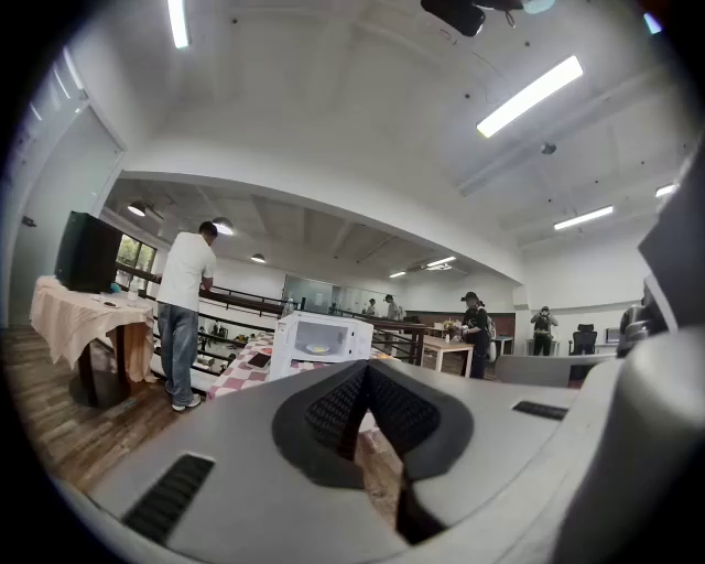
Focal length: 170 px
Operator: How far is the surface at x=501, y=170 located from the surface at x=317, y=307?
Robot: Around 540cm
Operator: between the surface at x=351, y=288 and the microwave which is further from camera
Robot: The surface at x=351, y=288
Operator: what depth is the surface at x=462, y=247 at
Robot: Around 238cm
